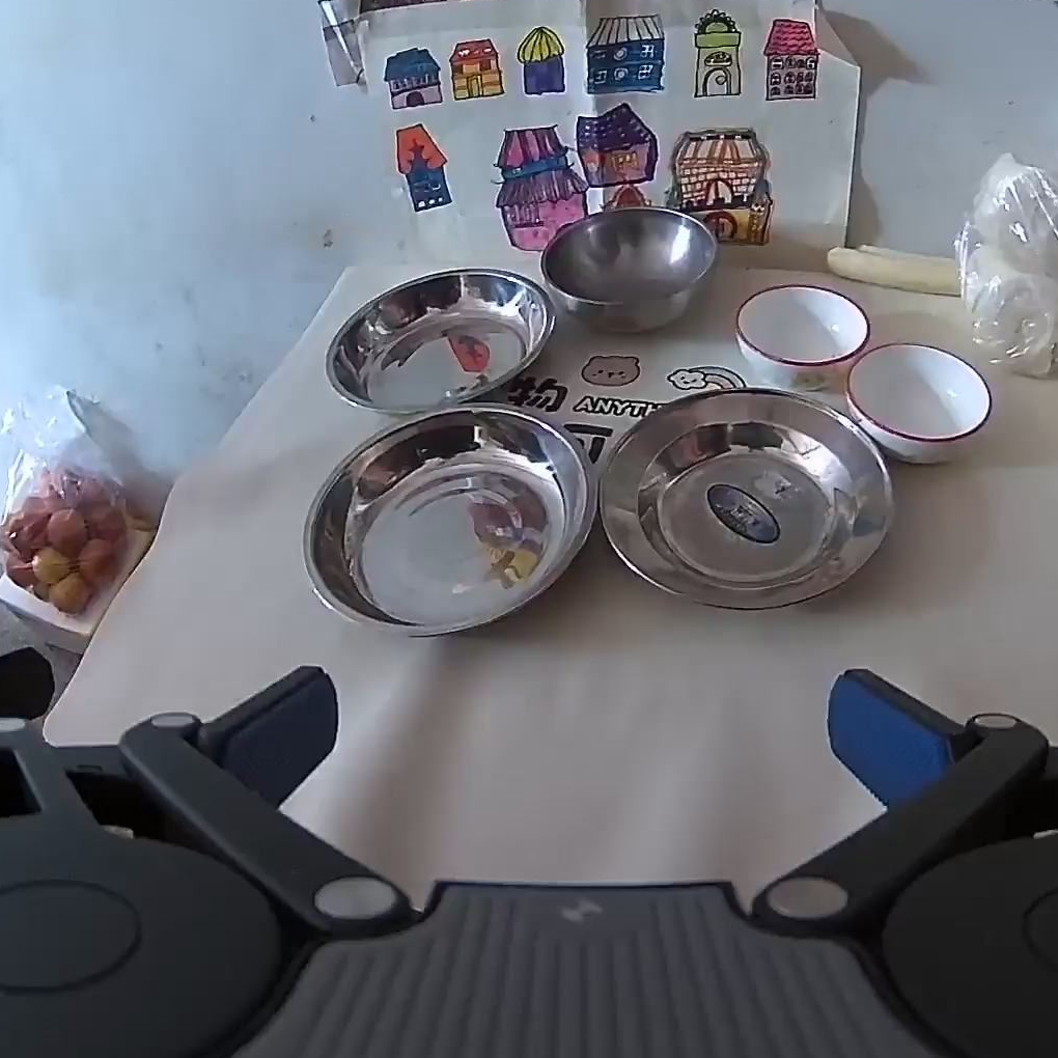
Edge to edge, the steel bowl at [622, 267] spans 121 millimetres.
From the lens, the steel bowl at [622, 267] is about 554 millimetres away.
